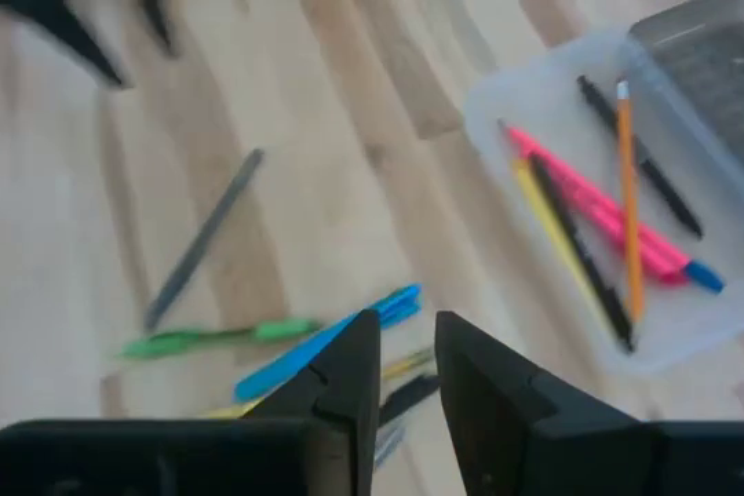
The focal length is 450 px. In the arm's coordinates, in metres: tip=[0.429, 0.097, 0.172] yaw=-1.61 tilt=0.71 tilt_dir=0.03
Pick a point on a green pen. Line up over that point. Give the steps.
Green pen: at (178, 339)
Going straight down, the gripper lands at: (397, 378)
Gap right in the image ~ -0.143 m
Gap up in the image ~ 0.024 m
Image right, in the arm's axes = (cos(yaw), sin(yaw)) = (cos(-1.61), sin(-1.61)) = (-0.039, -0.999)
Image up, in the arm's axes = (-sin(yaw), cos(yaw)) = (0.999, -0.039)
Move = gap right * image right + gap up * image up = -0.143 * (-0.039, -0.999) + 0.024 * (0.999, -0.039) = (0.030, 0.142) m
New position = tip + move = (0.429, 0.097) + (0.030, 0.142) = (0.459, 0.239) m
Distance to move = sqrt(0.030**2 + 0.142**2) = 0.145 m
Lined up already (within 0.02 m)? 0.145 >= 0.02, so no
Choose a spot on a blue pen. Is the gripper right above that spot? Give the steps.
Blue pen: at (398, 307)
Going straight down, the gripper lands at: (397, 378)
Gap right in the image ~ 0.001 m
Gap up in the image ~ 0.044 m
Image right, in the arm's axes = (cos(yaw), sin(yaw)) = (cos(-1.61), sin(-1.61)) = (-0.039, -0.999)
Image up, in the arm's axes = (-sin(yaw), cos(yaw)) = (0.999, -0.039)
Move = gap right * image right + gap up * image up = 0.001 * (-0.039, -0.999) + 0.044 * (0.999, -0.039) = (0.044, -0.003) m
New position = tip + move = (0.429, 0.097) + (0.044, -0.003) = (0.473, 0.094) m
Distance to move = sqrt(0.044**2 + (-0.003)**2) = 0.044 m
Lined up (within 0.02 m)? 0.044 >= 0.02, so no
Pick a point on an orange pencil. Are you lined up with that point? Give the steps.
Orange pencil: at (626, 112)
Going straight down, the gripper lands at: (397, 378)
Gap right in the image ~ 0.168 m
Gap up in the image ~ 0.181 m
Image right, in the arm's axes = (cos(yaw), sin(yaw)) = (cos(-1.61), sin(-1.61)) = (-0.039, -0.999)
Image up, in the arm's axes = (-sin(yaw), cos(yaw)) = (0.999, -0.039)
Move = gap right * image right + gap up * image up = 0.168 * (-0.039, -0.999) + 0.181 * (0.999, -0.039) = (0.174, -0.175) m
New position = tip + move = (0.429, 0.097) + (0.174, -0.175) = (0.603, -0.078) m
Distance to move = sqrt(0.174**2 + (-0.175)**2) = 0.247 m
Lined up (within 0.02 m)? 0.247 >= 0.02, so no
